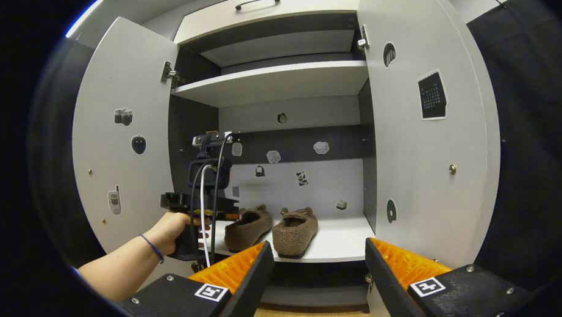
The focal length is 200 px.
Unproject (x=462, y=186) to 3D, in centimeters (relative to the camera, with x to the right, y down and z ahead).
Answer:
(12.2, 2.4, 8.9)

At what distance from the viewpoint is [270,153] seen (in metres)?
0.670

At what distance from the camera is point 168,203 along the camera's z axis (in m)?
0.292

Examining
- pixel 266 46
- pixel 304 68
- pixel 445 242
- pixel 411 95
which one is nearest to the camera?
pixel 445 242

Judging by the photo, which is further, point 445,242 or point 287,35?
point 287,35

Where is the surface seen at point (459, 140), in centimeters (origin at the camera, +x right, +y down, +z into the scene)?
(12.1, -1.3, 9.1)

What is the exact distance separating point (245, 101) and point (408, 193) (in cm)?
58.6

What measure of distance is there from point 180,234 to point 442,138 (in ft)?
1.233

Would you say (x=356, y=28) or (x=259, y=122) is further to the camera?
(x=259, y=122)

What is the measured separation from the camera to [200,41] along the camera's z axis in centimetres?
43.9

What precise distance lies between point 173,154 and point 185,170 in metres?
0.071

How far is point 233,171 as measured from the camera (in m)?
0.705

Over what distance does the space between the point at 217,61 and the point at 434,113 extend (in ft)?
2.408

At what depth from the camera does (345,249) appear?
0.392m

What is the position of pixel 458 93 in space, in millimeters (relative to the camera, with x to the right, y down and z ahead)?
(117, -50, 83)

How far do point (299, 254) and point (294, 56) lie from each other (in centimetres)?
71.2

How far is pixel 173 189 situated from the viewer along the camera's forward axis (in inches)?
17.63

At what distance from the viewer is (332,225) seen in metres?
0.544

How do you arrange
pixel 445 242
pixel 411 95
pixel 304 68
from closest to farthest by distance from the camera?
pixel 445 242 < pixel 411 95 < pixel 304 68

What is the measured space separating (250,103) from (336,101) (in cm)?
30.3

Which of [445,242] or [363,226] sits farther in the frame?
[363,226]

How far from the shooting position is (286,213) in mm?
488

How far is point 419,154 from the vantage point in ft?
0.523
